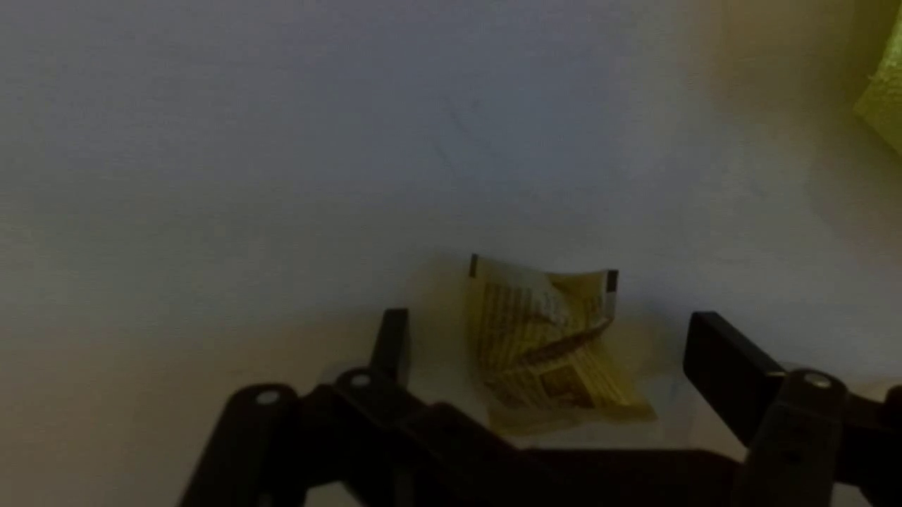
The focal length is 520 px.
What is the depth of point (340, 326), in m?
0.157
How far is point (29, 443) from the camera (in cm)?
15.7
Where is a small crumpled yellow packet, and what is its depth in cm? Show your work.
Pixel: (542, 344)
Endpoints: (545, 272), (565, 426)
Size in pixels = √((565 − 545)² + (426 − 272)²) = 155 px
Actual size ≈ 4.6 cm
Depth = focal length × actual size / size in pixels = 520 × 4.6 / 155 = 15.4 cm
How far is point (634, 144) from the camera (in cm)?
15.1
